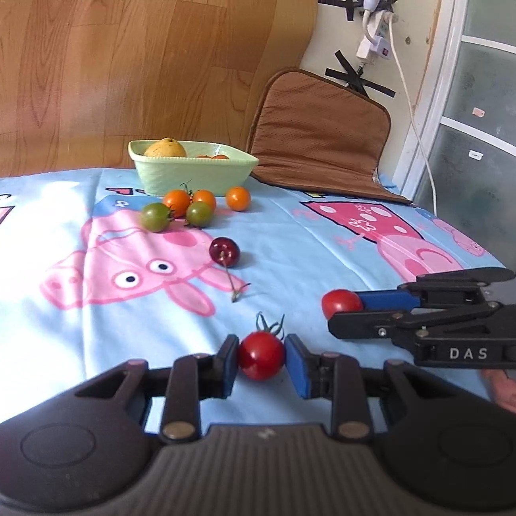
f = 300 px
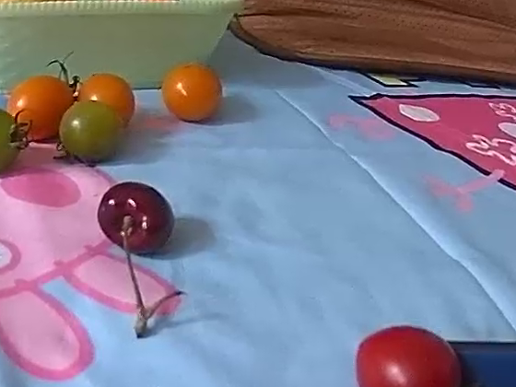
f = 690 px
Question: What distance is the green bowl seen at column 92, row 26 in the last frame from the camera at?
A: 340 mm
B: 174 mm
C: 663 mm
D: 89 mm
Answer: A

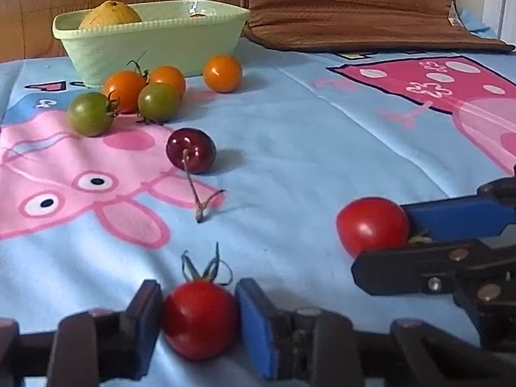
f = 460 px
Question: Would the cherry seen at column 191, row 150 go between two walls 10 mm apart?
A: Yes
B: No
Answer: B

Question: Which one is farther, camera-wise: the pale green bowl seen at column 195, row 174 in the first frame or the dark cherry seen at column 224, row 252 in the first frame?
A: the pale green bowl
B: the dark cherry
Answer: A

